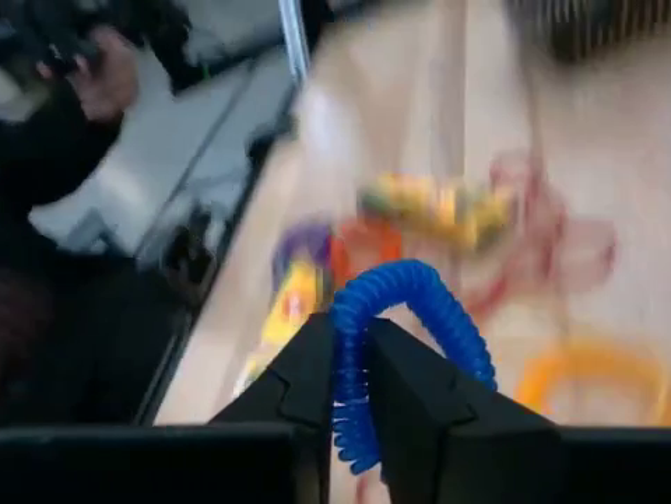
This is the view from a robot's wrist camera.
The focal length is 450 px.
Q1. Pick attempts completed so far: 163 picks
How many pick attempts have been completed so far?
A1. 163 picks have been completed so far.

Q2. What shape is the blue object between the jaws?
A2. It is a ridged, coiled tube bent into an arch.

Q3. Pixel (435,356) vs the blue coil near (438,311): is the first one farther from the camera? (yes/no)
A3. No

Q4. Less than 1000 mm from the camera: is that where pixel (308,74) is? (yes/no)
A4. Yes

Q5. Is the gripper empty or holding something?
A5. Holding something

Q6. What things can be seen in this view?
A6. Gripper jaws, a blue coil, yellow packets, orange, red and purple items, a wooden table, a person's arm

